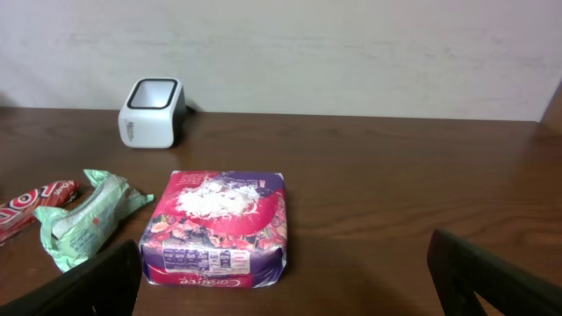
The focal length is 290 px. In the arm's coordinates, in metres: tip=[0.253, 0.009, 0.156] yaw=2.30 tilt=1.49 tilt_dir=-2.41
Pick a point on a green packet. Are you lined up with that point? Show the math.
Green packet: pixel (76, 229)
Spot straight below the gripper: below the picture
Error right in the picture ≈ -0.192 m
Error up in the picture ≈ 0.134 m
Picture right, in the arm's axes = (cos(yaw), sin(yaw)) = (cos(2.30), sin(2.30)) = (-0.666, 0.746)
Picture up, in the arm's axes = (-sin(yaw), cos(yaw)) = (-0.746, -0.666)
Move = error right × picture right + error up × picture up = -0.192 × (-0.666, 0.746) + 0.134 × (-0.746, -0.666) = (0.028, -0.232) m
New position = tip + move = (0.253, 0.009) + (0.028, -0.232) = (0.281, -0.223) m
Length of the move = √(0.028² + (-0.232)²) = 0.234 m
Lined up (within 0.02 m)? 0.234 ≥ 0.02, so no
